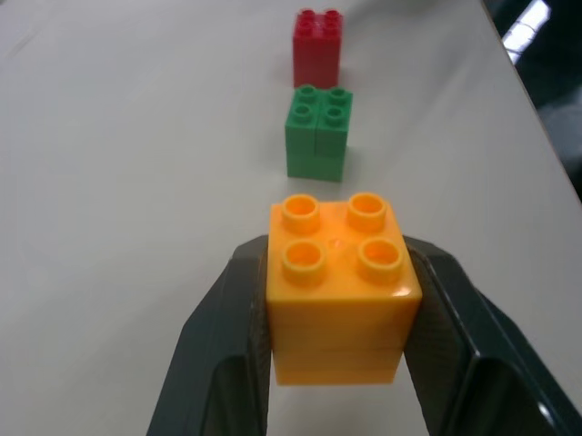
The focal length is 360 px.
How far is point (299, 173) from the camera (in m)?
0.200
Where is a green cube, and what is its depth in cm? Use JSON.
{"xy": [318, 133], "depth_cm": 17.6}
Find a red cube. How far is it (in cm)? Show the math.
Pixel: (316, 47)
Edge pixels: (293, 47), (340, 50)
Size in pixels = √((340 - 293)² + (50 - 47)²) = 47 px
True size ≈ 2.9 cm
Depth = focal length × true size / size in pixels = 360 × 2.9 / 47 = 22.2 cm
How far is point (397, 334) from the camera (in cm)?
7.8
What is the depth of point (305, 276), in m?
0.070
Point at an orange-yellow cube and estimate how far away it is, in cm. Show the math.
Pixel: (341, 285)
Edge pixels: (266, 290), (419, 288)
Size in pixels = √((419 - 266)² + (290 - 288)²) = 153 px
True size ≈ 3.1 cm
Depth = focal length × true size / size in pixels = 360 × 3.1 / 153 = 7.3 cm
